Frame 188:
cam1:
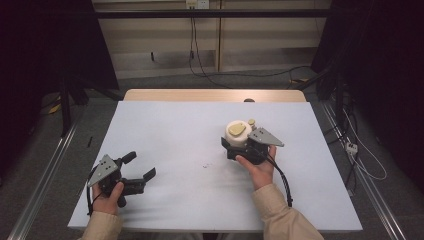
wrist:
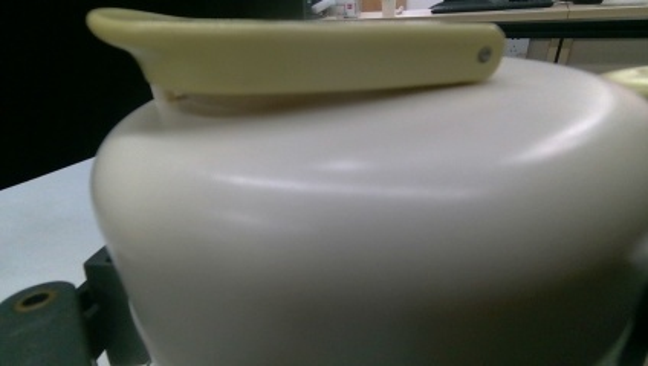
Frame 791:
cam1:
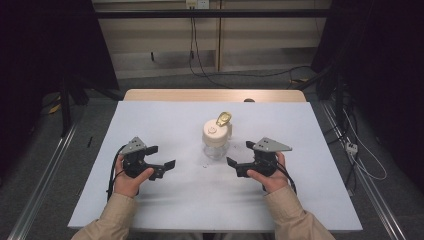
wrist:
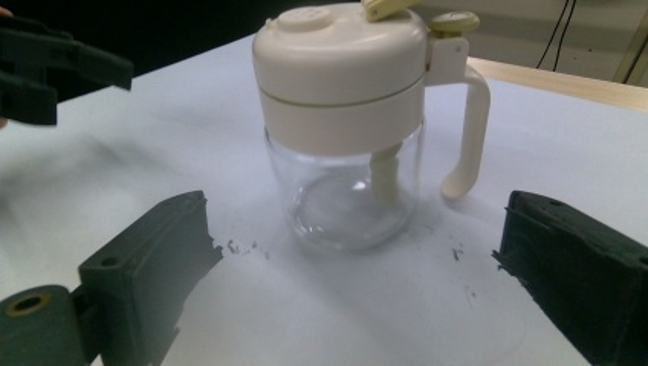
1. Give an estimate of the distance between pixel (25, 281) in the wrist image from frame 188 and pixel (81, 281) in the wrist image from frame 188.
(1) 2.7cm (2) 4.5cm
(2)
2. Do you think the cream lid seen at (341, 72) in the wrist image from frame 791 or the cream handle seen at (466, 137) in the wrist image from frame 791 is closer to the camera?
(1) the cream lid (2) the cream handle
(1)
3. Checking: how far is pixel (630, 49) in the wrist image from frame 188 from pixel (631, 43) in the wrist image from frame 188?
1.7cm
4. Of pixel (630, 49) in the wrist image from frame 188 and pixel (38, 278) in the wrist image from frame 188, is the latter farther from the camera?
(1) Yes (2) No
(2)
